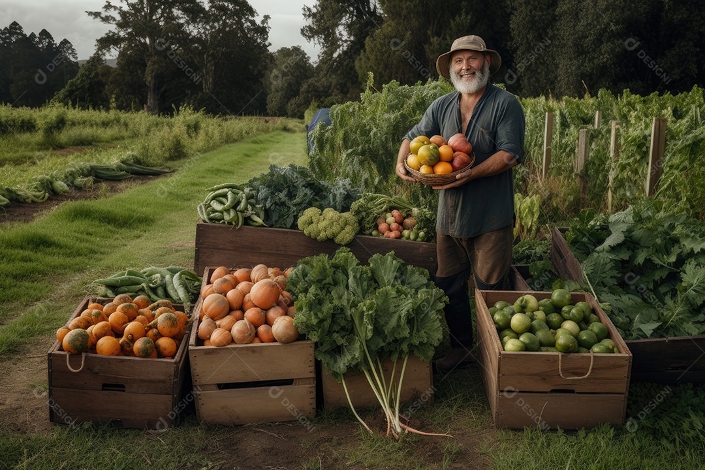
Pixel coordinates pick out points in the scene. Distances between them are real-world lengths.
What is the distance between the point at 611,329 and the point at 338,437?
1999 millimetres

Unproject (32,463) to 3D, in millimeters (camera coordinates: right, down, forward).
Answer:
(-1923, 1373, 3273)

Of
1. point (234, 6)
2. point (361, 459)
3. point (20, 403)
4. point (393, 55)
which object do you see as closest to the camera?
point (361, 459)

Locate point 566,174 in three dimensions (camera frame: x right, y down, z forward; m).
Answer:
(3.73, -1.05, 9.47)

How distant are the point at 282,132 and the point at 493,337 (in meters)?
39.2

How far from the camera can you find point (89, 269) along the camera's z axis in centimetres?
720

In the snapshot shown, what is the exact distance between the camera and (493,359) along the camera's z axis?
144 inches

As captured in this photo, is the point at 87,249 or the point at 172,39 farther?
the point at 172,39

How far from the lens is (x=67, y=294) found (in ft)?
20.6

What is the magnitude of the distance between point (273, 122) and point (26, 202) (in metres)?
34.6

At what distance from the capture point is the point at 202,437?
3.60 metres

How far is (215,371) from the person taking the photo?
3654mm

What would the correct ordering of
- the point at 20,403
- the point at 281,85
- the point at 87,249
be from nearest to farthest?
the point at 20,403, the point at 87,249, the point at 281,85

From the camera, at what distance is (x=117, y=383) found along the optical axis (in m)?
3.63

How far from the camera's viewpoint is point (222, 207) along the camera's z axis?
5707 mm

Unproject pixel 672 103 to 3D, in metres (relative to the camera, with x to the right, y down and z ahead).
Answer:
(7.55, -3.11, 12.86)

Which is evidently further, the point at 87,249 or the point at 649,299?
the point at 87,249

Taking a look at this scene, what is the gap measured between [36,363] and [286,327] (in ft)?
8.17

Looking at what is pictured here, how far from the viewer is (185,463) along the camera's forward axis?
3.37 m

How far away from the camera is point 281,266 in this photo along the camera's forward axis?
5773 millimetres

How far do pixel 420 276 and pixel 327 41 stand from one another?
168 ft

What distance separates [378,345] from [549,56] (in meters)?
38.3

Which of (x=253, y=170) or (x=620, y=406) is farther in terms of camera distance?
(x=253, y=170)
